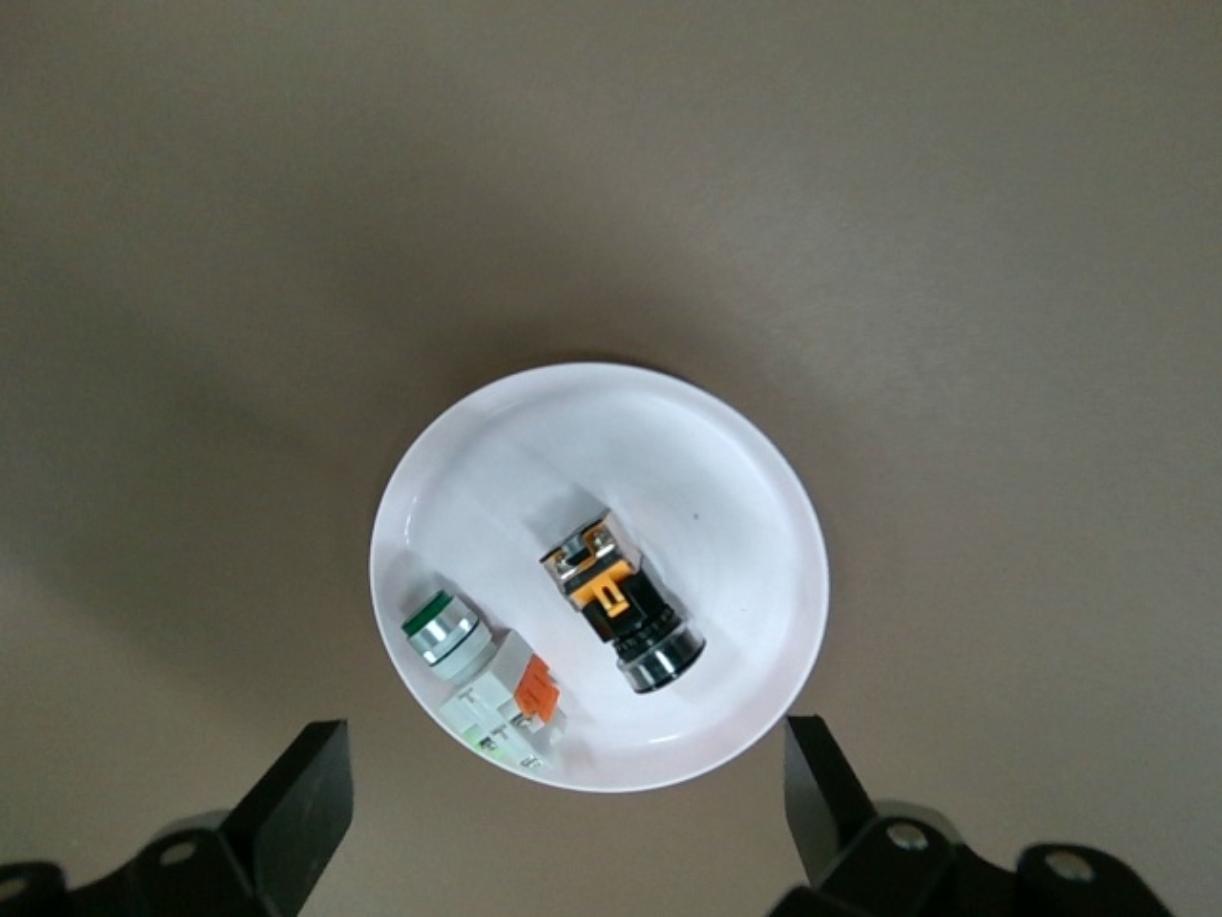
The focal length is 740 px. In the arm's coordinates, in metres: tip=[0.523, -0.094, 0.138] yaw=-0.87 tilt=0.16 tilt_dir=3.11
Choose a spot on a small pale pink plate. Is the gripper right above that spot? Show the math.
Small pale pink plate: at (648, 440)
Spot straight below the gripper: (616, 551)
Error right in the picture ≈ 0.010 m
Error up in the picture ≈ 0.036 m
Picture right, in the arm's axes = (cos(yaw), sin(yaw)) = (cos(-0.87), sin(-0.87)) = (0.645, -0.764)
Picture up, in the arm's axes = (-sin(yaw), cos(yaw)) = (0.764, 0.645)
Move = error right × picture right + error up × picture up = 0.010 × (0.645, -0.764) + 0.036 × (0.764, 0.645) = (0.034, 0.016) m
Goal = tip + move = (0.523, -0.094) + (0.034, 0.016) = (0.557, -0.078) m
Distance to move = √(0.034² + 0.016²) = 0.038 m
Lined up (within 0.02 m)? 0.038 ≥ 0.02, so no
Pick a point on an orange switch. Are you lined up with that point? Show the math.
Orange switch: at (617, 600)
Spot straight below the gripper: (616, 551)
Error right in the picture ≈ 0.001 m
Error up in the picture ≈ -0.018 m
Picture right, in the arm's axes = (cos(yaw), sin(yaw)) = (cos(-0.87), sin(-0.87)) = (0.645, -0.764)
Picture up, in the arm's axes = (-sin(yaw), cos(yaw)) = (0.764, 0.645)
Move = error right × picture right + error up × picture up = 0.001 × (0.645, -0.764) + (-0.018) × (0.764, 0.645) = (-0.013, -0.012) m
Goal = tip + move = (0.523, -0.094) + (-0.013, -0.012) = (0.510, -0.106) m
Distance to move = √((-0.013)² + (-0.012)²) = 0.018 m
Lined up (within 0.02 m)? 0.018 < 0.02, so yes
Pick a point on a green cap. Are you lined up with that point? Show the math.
Green cap: at (480, 679)
Spot straight below the gripper: (616, 551)
Error right in the picture ≈ -0.054 m
Error up in the picture ≈ -0.054 m
Picture right, in the arm's axes = (cos(yaw), sin(yaw)) = (cos(-0.87), sin(-0.87)) = (0.645, -0.764)
Picture up, in the arm's axes = (-sin(yaw), cos(yaw)) = (0.764, 0.645)
Move = error right × picture right + error up × picture up = -0.054 × (0.645, -0.764) + (-0.054) × (0.764, 0.645) = (-0.076, 0.006) m
Goal = tip + move = (0.523, -0.094) + (-0.076, 0.006) = (0.447, -0.088) m
Distance to move = √((-0.076)² + 0.006²) = 0.076 m
Lined up (within 0.02 m)? 0.076 ≥ 0.02, so no
